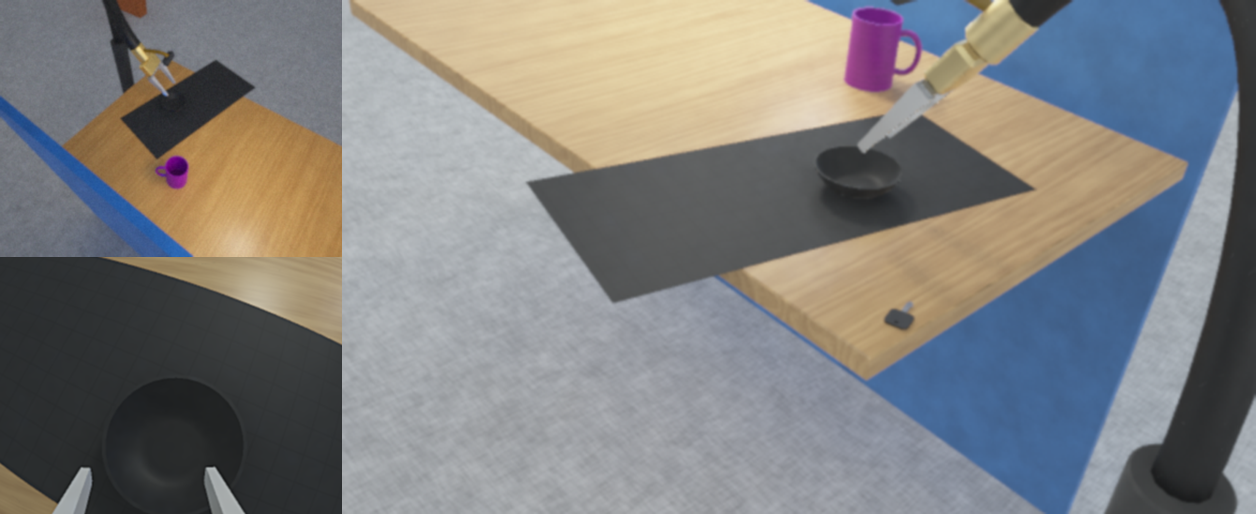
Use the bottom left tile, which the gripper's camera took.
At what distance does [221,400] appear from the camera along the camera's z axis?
0.730ft

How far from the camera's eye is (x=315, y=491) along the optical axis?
223 millimetres

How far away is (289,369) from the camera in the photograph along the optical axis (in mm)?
257

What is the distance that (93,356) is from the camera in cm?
26.7

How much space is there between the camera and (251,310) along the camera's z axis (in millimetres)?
277

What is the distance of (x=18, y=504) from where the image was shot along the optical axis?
22.5 centimetres

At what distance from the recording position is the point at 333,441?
9.25 inches

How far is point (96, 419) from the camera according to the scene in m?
0.249

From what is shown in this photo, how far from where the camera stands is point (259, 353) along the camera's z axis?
0.263 metres
